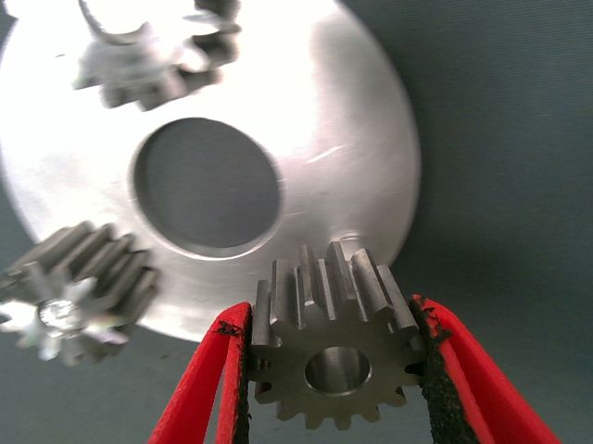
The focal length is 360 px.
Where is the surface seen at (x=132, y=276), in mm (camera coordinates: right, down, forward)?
(-62, 22, 130)

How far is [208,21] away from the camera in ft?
0.296

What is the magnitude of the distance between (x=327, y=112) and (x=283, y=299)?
57 millimetres

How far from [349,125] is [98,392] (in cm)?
17.4

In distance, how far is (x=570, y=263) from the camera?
13.0cm

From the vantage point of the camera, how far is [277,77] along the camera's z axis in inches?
4.06

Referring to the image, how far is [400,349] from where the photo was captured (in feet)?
0.268

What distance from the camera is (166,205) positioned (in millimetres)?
125

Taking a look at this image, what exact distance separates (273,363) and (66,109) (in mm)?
97

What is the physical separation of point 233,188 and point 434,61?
0.241 feet

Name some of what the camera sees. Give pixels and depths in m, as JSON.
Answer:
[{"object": "plate", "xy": [352, 175], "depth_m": 0.116}]

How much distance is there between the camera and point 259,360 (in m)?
0.082

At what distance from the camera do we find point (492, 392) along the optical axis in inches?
2.54

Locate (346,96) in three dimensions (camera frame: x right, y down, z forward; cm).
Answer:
(1.3, -3.6, 10.5)

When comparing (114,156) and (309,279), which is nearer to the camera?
(309,279)

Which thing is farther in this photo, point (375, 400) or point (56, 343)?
point (56, 343)

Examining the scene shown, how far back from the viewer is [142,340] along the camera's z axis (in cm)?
15.6
